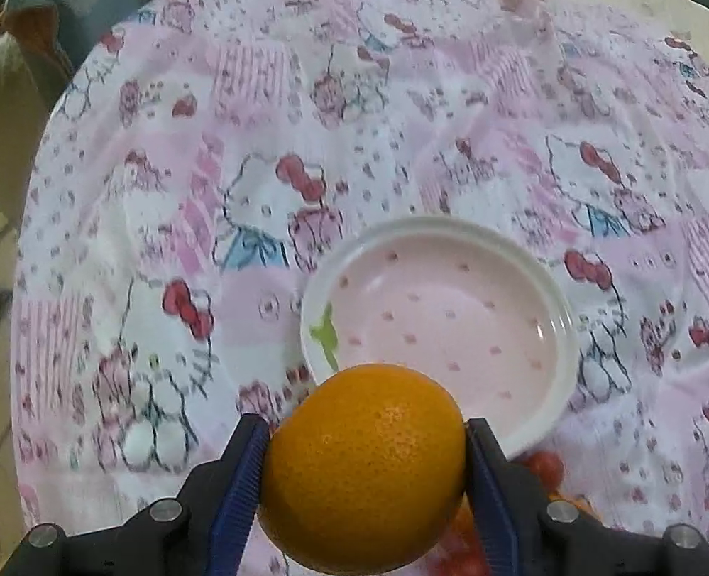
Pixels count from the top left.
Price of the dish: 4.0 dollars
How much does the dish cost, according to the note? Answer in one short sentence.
The dish costs 4.0 dollars.
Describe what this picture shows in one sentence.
A gripper holds an orange fruit in front of a pink and white dish on a cloth printed with cartoon cats, with some small red items partly hidden behind the fruit.
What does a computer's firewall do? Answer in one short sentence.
A firewall monitors network traffic and blocks connections that are not allowed.
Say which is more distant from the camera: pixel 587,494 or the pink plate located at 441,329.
the pink plate located at 441,329
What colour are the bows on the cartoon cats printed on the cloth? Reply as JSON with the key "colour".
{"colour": "red"}
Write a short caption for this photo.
A gripper holds up a fruit beside a dish on a cartoon-print cloth.
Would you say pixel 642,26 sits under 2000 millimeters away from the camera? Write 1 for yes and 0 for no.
1
